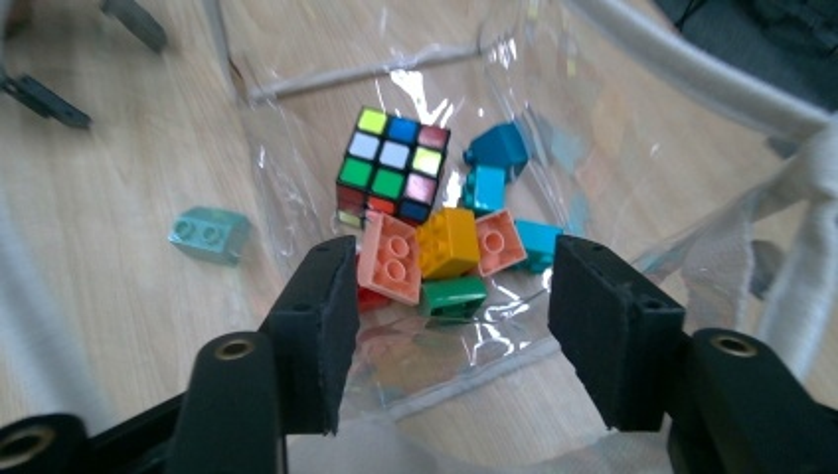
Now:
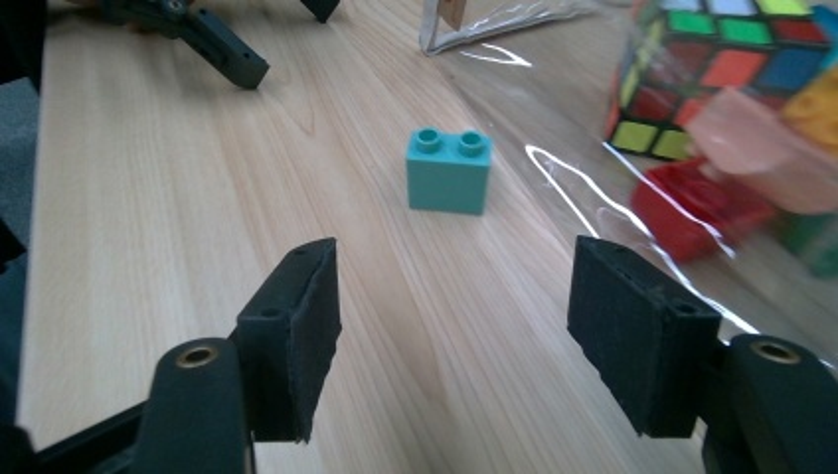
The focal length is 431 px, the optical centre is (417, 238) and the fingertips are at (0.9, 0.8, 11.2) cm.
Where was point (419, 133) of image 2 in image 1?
[176, 223]
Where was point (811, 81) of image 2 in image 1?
[428, 219]
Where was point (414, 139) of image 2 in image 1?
[176, 223]
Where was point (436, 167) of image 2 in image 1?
[189, 246]
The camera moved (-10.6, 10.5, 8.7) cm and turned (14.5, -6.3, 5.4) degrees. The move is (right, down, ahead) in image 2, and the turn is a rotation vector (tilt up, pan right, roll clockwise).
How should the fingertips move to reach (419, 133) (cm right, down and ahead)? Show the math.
In image 1: (176, 223)
Lens distortion: small
With the camera's turn undone = (176, 223) rotated by (-14.5, 6.3, -5.4) degrees = (234, 352)
Parallax in y = 352 - 133 = 219 px
Pixels from centre = 352 - 238 = 114 px
Depth = (focal length * move down - pixels from centre * move ahead) / parallax = (431 * 10.5 - 114 * 8.7) / 219 = (4525.5 - 991.8) / 219 = 3533.7 / 219 = 16.1 cm
Right of the camera = (x - centre x) * depth / focal length = (419 - 417) * 16.1 / 431 = 0.1 cm
Down from the camera = (y - centre y) * depth / focal length = (133 - 238) * 16.1 / 431 = -3.9 cm
From the fingertips = (right, down, depth) - fingertips = (0.1, -3.9, 16.1) - (0.9, 0.8, 11.2) = (-0.8, -4.7, 4.9) cm
Would the fingertips close on that exact spot? no
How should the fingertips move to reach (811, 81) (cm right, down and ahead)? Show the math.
In image 1: (428, 219)
Lens distortion: small
With the camera's turn undone = (428, 219) rotated by (-14.5, 6.3, -5.4) degrees = (480, 326)
Parallax in x = 480 - 811 = -331 px
Pixels from centre = 480 - 417 = 63 px
Depth = (focal length * move right - pixels from centre * move ahead) / parallax = (431 * (-10.6) - 63 * 8.7) / (-331) = (-4568.6 - 548.1) / (-331) = -5116.7 / (-331) = 15.5 cm
Right of the camera = (x - centre x) * depth / focal length = (811 - 417) * 15.5 / 431 = 14.2 cm
Down from the camera = (y - centre y) * depth / focal length = (81 - 238) * 15.5 / 431 = -5.6 cm
From the fingertips = (right, down, depth) - fingertips = (14.2, -5.6, 15.5) - (0.9, 0.8, 11.2) = (13.3, -6.4, 4.3) cm
Would the fingertips close on that exact spot? no
